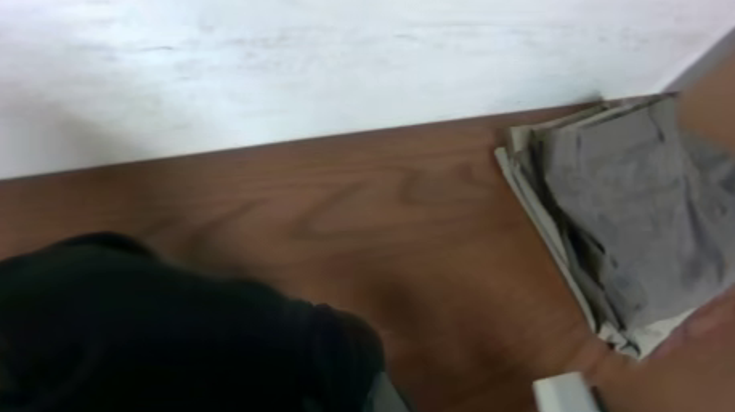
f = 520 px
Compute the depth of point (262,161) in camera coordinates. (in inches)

~21.2 inches

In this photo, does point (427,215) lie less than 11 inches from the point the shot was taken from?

No

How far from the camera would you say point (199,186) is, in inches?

~19.5 inches

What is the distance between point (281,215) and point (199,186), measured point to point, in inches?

~3.3 inches

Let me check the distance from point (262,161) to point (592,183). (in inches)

~14.5 inches

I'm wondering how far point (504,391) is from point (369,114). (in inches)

~12.5 inches

